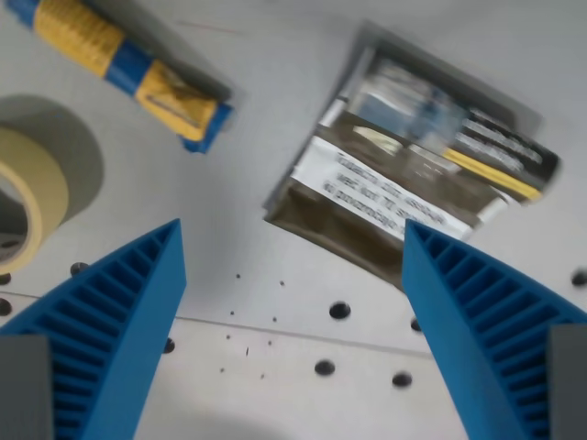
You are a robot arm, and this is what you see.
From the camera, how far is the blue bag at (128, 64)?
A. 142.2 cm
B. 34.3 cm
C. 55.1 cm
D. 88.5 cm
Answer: B. 34.3 cm
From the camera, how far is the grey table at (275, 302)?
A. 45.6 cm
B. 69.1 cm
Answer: A. 45.6 cm
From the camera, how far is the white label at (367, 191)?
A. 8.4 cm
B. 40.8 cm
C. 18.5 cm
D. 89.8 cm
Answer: B. 40.8 cm
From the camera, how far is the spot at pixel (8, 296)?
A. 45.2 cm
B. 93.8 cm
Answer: A. 45.2 cm
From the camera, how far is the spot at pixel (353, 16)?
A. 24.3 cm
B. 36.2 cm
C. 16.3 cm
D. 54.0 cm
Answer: B. 36.2 cm
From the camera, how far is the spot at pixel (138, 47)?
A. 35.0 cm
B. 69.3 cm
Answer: A. 35.0 cm
